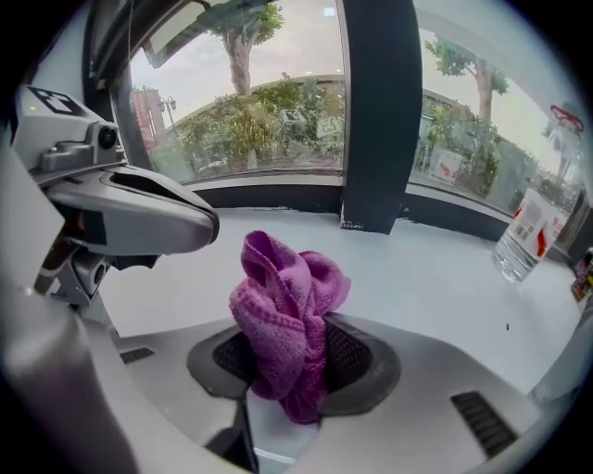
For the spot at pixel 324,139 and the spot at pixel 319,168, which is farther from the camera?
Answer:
the spot at pixel 319,168
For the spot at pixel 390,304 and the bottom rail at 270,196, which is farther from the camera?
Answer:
the bottom rail at 270,196
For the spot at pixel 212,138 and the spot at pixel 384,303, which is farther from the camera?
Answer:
the spot at pixel 212,138
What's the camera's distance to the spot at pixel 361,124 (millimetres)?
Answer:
109 mm
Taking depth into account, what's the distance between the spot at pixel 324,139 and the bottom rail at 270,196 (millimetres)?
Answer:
153 mm
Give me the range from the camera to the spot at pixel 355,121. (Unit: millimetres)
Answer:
109 mm
